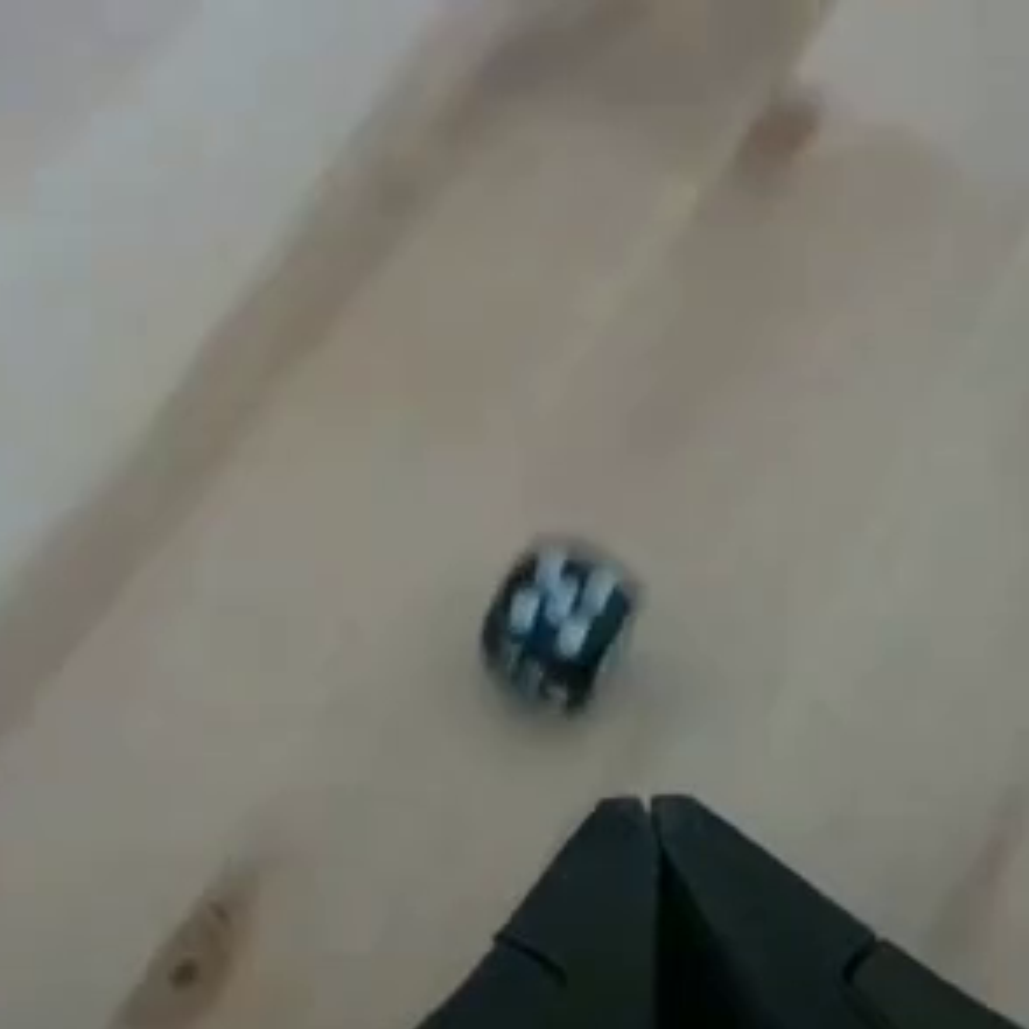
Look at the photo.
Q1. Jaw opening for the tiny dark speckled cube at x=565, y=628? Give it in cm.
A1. I'd estimate 1.5 cm.

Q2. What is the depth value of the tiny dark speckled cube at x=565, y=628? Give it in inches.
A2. About 4.9 in from the camera.

